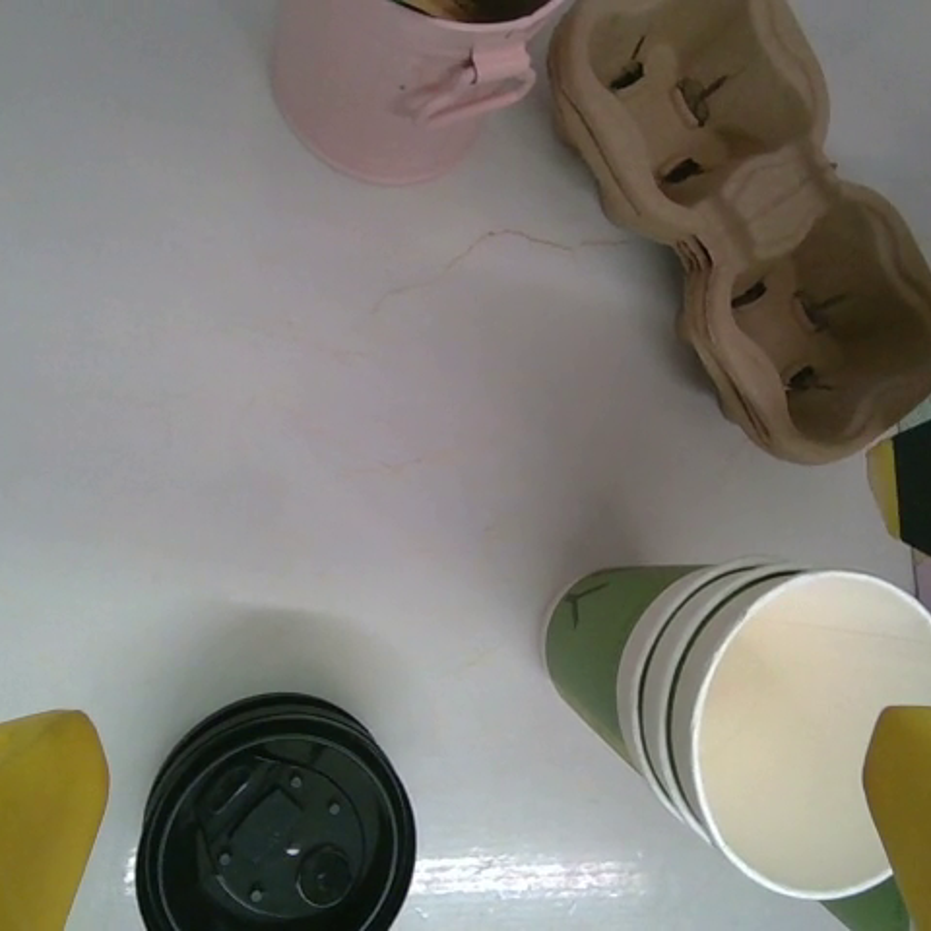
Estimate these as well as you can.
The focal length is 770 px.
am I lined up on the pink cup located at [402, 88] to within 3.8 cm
nope
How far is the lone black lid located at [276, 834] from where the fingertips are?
The distance separating the lone black lid located at [276, 834] from the fingertips is 20.8 cm.
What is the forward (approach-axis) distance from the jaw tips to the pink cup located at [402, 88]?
Depth-wise, along the approach, the pink cup located at [402, 88] lies in front of the fingers by 20.4 cm.
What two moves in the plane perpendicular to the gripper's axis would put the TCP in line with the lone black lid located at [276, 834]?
To line the gripper up with the lone black lid located at [276, 834] in its own frame, it should move 7.0 cm to the left and 16.0 cm down.
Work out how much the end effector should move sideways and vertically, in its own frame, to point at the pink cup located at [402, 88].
To center the pink cup located at [402, 88] on the tool axis, the gripper moves 2.5 cm to the left and 7.5 cm up.
